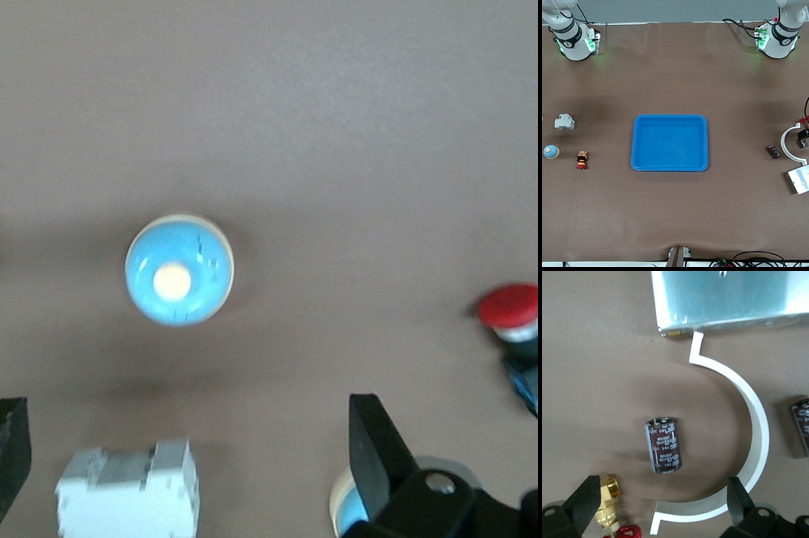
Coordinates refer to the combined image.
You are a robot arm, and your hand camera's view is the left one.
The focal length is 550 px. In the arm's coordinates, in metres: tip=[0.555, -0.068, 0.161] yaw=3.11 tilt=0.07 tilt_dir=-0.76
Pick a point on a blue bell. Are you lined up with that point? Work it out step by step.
Blue bell: pixel (177, 273)
Going straight down, the gripper lands at: (215, 298)
Offset right in the picture ~ -0.019 m
Offset up in the picture ~ 0.016 m
Picture right, in the arm's axes = (cos(yaw), sin(yaw)) = (cos(3.11), sin(3.11)) = (-1.000, 0.032)
Picture up, in the arm's axes = (-sin(yaw), cos(yaw)) = (-0.032, -1.000)
Move = offset right * picture right + offset up * picture up = -0.019 * (-1.000, 0.032) + 0.016 * (-0.032, -1.000) = (0.018, -0.017) m
Goal = tip + move = (0.555, -0.068) + (0.018, -0.017) = (0.573, -0.085) m
Distance to move = sqrt(0.018**2 + (-0.017)**2) = 0.025 m
Lined up (within 0.02 m)? 0.025 >= 0.02, so no
